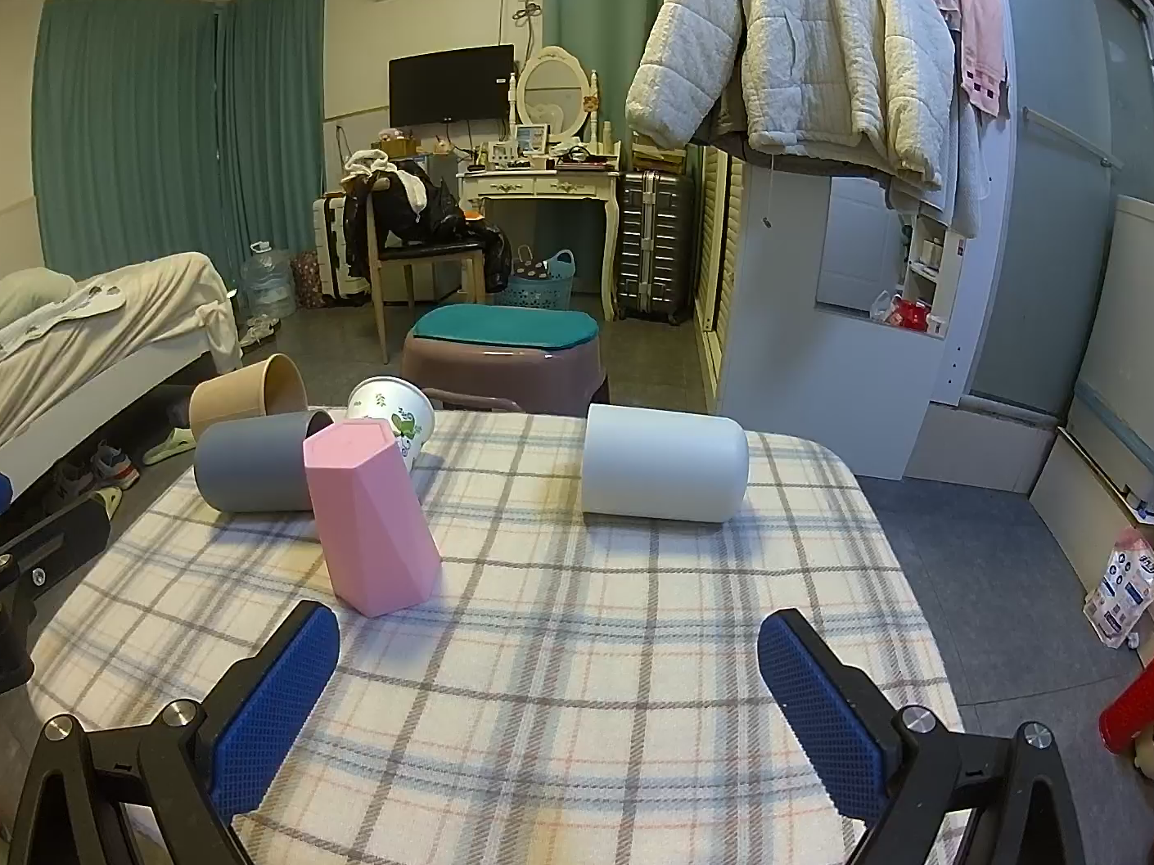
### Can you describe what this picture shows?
A gripper with blue pads reaches over a plaid-covered table holding several cups and a pink faceted object, with a bed, a desk, a stool and hanging clothes in the room behind.

### Looking at this photo, what's the depth of the white cup at pixel (661,463) in inches?
~12 in

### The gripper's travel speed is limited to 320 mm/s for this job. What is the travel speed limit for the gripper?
320 mm/s

### How long is it, the white cup at pixel (661,463) in inches?
~4 in

### check: width of the white cup at pixel (661,463) < 5.2 in?
yes

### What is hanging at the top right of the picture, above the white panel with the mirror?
A white quilted jacket

